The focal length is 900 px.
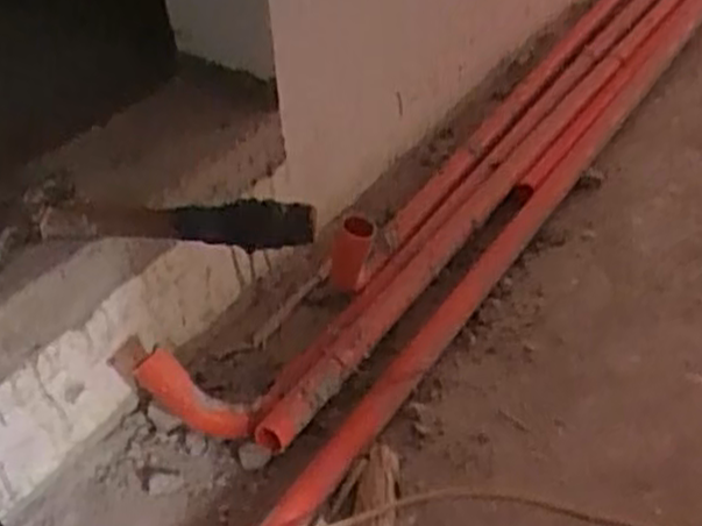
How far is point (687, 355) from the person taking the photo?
969 millimetres

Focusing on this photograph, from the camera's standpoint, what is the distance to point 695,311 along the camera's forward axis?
1.044 m

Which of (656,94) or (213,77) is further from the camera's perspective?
(656,94)

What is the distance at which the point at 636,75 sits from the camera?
1687mm

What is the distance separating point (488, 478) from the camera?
2.771ft

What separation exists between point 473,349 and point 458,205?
327 mm

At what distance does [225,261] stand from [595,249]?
0.497m

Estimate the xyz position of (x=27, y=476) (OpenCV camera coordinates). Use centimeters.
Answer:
(-28.3, 18.7, 78.1)

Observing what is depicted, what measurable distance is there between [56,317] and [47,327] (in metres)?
0.012

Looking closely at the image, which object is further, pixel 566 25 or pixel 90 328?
pixel 566 25

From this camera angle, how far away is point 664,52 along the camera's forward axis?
177.3 cm

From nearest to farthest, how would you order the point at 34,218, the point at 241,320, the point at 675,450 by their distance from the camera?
the point at 34,218 < the point at 675,450 < the point at 241,320

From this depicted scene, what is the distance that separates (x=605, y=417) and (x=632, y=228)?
14.53 inches

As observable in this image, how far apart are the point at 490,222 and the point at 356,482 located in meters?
0.527

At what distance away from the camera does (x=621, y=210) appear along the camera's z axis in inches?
48.52

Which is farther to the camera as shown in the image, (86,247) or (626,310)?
(626,310)

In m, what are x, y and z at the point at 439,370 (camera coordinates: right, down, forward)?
(0.093, 0.113, 0.945)

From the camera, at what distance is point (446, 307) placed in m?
1.017

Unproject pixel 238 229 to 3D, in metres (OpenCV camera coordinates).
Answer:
(-0.096, -0.028, 0.762)

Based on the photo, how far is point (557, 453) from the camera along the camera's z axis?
860mm

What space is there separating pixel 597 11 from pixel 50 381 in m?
1.620

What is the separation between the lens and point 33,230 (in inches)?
29.66

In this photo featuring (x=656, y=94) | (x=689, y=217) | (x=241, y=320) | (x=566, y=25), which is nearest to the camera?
(x=241, y=320)
